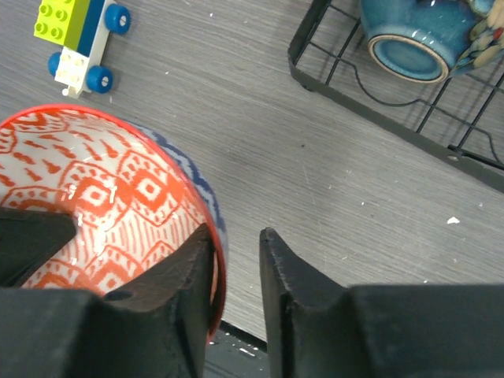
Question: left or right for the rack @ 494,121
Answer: Right

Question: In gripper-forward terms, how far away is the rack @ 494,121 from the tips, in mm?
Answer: Roughly 160 mm

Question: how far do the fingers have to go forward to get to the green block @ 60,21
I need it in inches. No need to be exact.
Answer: Roughly 9 in

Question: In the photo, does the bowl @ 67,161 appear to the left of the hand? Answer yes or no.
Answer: Yes

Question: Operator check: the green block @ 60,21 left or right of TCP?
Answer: Left

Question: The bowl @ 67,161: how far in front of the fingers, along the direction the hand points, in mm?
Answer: Roughly 29 mm

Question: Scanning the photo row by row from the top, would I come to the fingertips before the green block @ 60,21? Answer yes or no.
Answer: No

